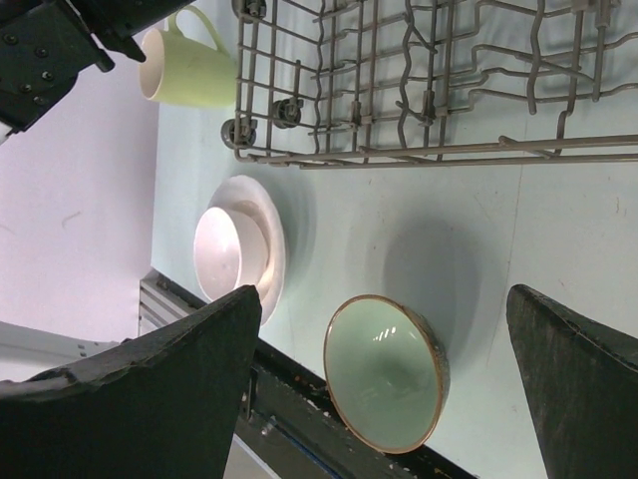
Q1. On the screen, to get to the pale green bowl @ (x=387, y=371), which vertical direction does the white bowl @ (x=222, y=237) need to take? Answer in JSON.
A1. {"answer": "down"}

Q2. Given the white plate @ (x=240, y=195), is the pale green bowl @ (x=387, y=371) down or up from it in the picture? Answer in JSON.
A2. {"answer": "down"}

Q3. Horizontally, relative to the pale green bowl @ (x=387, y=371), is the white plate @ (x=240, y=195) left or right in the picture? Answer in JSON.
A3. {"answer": "left"}

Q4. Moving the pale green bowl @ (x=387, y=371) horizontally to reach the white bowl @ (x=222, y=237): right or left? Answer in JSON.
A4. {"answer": "left"}

